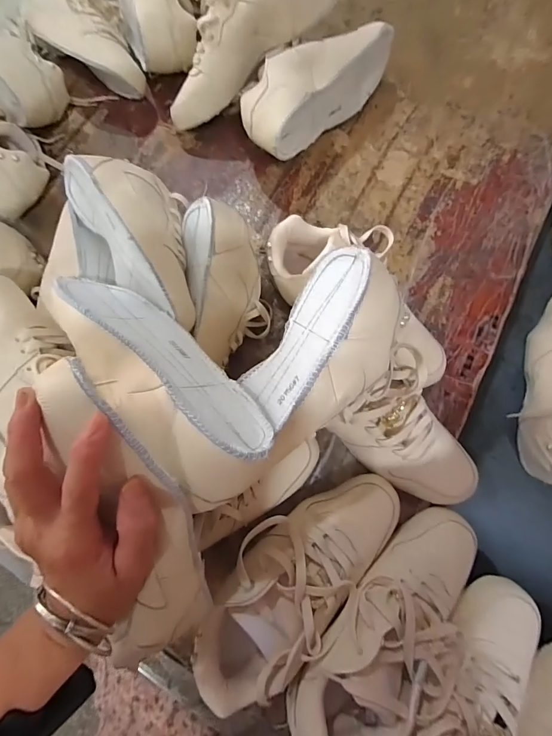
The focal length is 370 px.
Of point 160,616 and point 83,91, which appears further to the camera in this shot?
point 83,91

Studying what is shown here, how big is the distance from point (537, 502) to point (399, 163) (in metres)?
0.490

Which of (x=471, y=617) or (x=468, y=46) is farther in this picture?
(x=468, y=46)

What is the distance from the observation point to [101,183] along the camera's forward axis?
383mm

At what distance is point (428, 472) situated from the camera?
371mm

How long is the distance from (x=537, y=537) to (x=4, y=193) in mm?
797

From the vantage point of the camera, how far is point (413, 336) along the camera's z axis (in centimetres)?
40.7

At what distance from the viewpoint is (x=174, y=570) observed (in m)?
0.261

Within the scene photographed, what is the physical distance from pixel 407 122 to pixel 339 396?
1.615ft

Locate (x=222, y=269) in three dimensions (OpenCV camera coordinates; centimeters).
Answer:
(-5.6, -10.2, 38.1)

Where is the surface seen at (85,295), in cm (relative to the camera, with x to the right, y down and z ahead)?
(-17.1, -6.5, 32.9)

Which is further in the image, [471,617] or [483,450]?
[483,450]

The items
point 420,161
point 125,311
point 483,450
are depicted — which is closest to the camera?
point 125,311

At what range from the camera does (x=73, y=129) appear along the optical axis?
567 millimetres

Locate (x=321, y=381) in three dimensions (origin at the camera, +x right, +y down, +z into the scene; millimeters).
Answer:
(35, 10, 278)

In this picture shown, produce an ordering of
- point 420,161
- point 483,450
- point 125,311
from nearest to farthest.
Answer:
point 125,311 < point 483,450 < point 420,161

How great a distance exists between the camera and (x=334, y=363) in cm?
27.6

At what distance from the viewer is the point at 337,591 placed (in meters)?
0.329

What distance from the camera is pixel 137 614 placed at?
0.262m

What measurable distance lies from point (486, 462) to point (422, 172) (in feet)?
1.345

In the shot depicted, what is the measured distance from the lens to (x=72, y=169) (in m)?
0.421

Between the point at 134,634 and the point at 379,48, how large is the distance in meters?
0.712

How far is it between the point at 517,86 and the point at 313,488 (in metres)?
0.665
